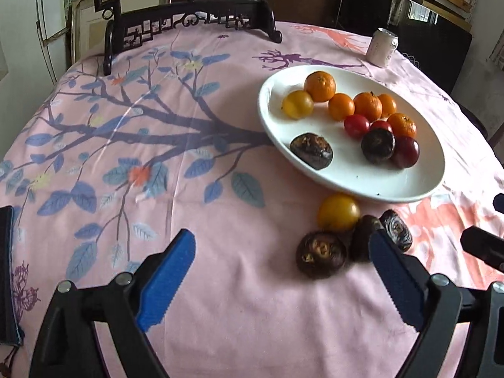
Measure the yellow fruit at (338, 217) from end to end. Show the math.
Physical span ≈ 3.3 cm
Opposite edges: (336, 232), (342, 193)
Apparent span = sqrt((342 - 336)^2 + (232 - 193)^2) = 39 px
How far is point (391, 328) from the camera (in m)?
0.148
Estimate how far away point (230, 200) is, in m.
0.209
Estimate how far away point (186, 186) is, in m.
0.209
